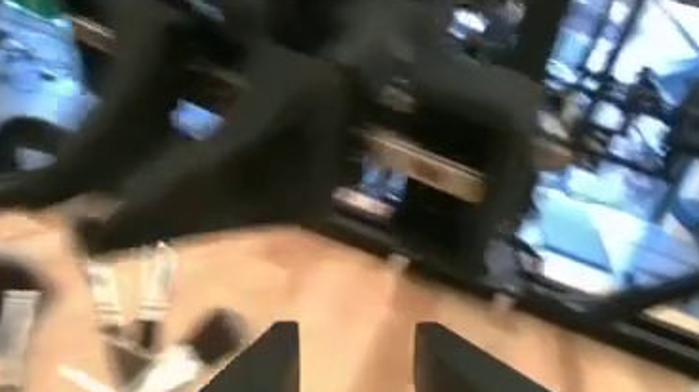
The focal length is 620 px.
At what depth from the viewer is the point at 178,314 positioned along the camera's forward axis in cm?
42.4

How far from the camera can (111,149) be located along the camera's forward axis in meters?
0.193

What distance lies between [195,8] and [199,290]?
0.301 m

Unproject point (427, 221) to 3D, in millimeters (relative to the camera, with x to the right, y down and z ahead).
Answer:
(22, 8, 178)

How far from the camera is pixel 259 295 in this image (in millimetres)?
487

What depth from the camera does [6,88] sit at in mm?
3429

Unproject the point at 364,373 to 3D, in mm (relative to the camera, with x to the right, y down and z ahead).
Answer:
(10, 126, 429)

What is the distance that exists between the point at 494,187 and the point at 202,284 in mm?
354

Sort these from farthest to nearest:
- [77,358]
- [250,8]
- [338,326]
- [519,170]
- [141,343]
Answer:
[338,326], [77,358], [141,343], [250,8], [519,170]

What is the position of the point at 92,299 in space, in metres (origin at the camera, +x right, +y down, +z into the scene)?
(-0.177, 0.071, 0.408)

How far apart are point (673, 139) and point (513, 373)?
1768mm

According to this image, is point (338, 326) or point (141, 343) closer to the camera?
point (141, 343)

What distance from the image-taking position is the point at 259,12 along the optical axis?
194 millimetres

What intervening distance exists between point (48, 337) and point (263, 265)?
0.215 m

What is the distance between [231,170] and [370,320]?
0.350 meters

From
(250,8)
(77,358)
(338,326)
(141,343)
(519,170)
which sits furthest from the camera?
(338,326)

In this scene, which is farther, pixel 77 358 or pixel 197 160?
pixel 77 358

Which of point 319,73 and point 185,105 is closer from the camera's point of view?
point 319,73

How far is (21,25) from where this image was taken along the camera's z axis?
3.912 metres

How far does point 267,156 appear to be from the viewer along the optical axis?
179 millimetres

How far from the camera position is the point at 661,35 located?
3.498 metres

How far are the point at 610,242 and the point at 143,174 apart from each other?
3818 mm

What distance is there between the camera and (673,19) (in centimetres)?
348.5
